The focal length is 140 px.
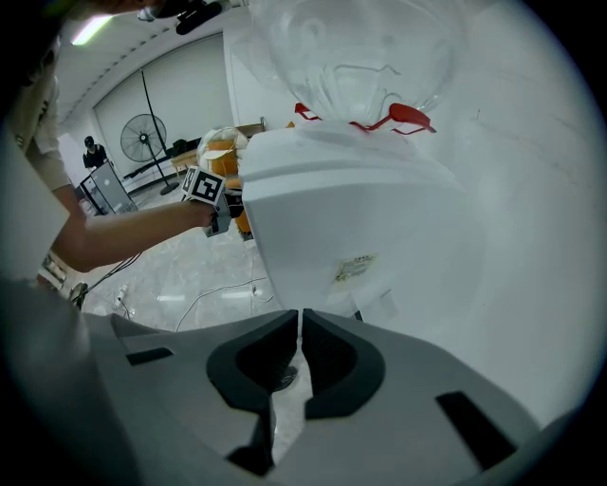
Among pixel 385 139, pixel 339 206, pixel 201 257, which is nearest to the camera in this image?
pixel 339 206

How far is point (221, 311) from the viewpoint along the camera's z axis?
810 mm

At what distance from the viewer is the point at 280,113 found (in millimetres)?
2011

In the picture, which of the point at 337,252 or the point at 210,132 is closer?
the point at 337,252

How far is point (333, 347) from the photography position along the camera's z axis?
6.5cm

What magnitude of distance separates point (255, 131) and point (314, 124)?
2930 mm

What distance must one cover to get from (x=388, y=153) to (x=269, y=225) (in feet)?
0.473

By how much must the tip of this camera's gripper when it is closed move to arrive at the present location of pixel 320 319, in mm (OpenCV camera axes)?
(17, -4, -24)

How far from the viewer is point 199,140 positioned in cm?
223.7

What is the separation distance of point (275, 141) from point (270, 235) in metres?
0.117

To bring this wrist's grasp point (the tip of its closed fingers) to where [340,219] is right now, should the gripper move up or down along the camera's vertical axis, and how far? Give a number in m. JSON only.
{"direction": "up", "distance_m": 0.070}

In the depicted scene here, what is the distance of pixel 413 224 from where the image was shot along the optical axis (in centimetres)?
14.5

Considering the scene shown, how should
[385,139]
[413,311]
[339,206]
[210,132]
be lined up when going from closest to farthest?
[339,206] < [385,139] < [413,311] < [210,132]

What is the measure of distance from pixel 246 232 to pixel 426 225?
1.120 metres

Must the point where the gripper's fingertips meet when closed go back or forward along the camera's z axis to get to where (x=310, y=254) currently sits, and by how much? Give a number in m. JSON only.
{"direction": "forward", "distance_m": 0.039}

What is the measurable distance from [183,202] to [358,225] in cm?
33.8

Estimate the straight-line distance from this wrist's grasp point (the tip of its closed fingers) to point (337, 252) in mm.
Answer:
75

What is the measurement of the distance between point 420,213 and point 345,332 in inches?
5.81

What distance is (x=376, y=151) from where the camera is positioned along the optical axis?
12.6 cm

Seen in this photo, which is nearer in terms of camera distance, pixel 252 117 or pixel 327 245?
pixel 327 245

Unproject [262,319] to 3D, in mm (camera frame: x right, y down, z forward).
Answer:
(-27, 49, 81)

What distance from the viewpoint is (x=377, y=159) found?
0.114 metres

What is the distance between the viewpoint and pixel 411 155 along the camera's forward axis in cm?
13.6

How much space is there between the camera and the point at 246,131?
2173mm

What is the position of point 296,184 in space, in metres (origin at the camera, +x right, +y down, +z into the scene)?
(-0.006, -0.039, 0.095)

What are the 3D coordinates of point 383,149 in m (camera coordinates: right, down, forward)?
(0.086, -0.099, 0.129)

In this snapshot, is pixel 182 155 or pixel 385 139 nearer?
pixel 385 139
